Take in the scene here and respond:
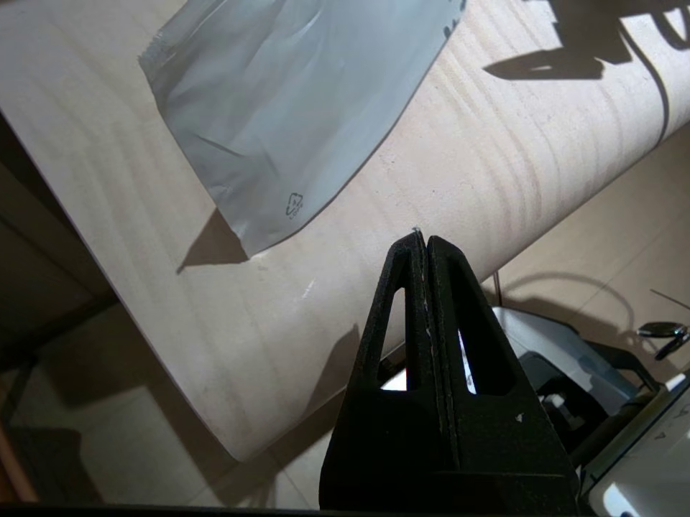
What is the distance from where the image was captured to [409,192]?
7.99 inches

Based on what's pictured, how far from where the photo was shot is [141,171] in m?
0.189

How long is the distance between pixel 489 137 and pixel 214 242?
135 millimetres

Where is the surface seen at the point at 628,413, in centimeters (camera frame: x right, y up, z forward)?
(29.0, -15.9, 45.3)

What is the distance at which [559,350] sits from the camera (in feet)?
2.393

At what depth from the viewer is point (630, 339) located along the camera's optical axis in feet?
3.369

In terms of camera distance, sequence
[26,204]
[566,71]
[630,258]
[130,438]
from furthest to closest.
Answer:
[630,258]
[130,438]
[26,204]
[566,71]

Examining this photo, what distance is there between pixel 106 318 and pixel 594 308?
1.062 m

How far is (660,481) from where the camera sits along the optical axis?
0.958 feet

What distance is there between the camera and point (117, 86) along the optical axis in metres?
0.202

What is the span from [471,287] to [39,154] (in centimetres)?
17.1

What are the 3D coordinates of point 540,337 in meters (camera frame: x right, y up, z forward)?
(0.317, -0.128, 0.734)

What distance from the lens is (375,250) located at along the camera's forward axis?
19.1 cm

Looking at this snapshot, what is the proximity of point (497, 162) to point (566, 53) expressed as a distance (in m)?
0.092

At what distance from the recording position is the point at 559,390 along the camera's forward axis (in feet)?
2.484

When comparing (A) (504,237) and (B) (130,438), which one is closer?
(A) (504,237)

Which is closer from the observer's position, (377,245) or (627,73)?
(377,245)

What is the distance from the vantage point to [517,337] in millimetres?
735

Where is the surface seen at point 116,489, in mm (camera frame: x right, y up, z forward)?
(-424, -431, 899)

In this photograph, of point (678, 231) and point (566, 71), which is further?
point (678, 231)

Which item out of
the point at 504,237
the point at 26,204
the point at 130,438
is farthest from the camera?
the point at 130,438

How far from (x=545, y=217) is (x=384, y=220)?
90 millimetres

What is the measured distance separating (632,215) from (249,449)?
1241 mm
